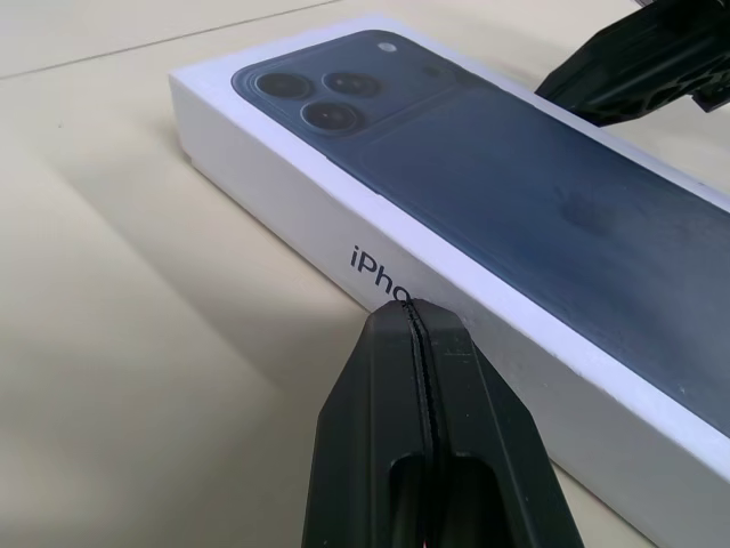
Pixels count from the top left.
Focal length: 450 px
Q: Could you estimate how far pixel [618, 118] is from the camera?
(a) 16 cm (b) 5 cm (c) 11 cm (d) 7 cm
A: (a) 16 cm
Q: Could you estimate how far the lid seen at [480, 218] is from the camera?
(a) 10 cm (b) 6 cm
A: (a) 10 cm
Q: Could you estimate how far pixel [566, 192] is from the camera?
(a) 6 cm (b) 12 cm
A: (b) 12 cm
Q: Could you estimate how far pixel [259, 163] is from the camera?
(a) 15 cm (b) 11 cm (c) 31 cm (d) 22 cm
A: (b) 11 cm
